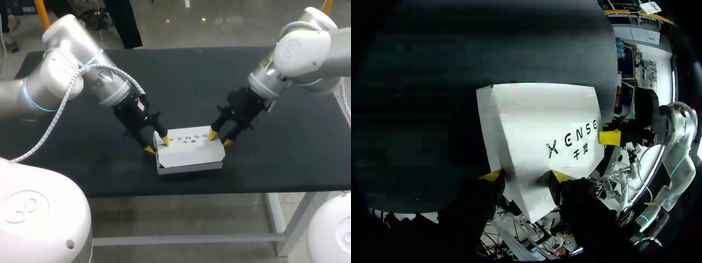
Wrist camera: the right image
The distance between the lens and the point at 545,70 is 16 centimetres.
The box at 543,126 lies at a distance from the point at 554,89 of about 4 centimetres.
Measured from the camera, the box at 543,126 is 11 centimetres away.
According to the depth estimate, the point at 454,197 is 13 centimetres from the camera.
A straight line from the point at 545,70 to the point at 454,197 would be 24 centimetres long.
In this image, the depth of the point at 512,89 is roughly 9 centimetres.
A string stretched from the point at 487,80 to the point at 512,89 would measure 4 centimetres.
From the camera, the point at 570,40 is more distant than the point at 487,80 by 5 centimetres.
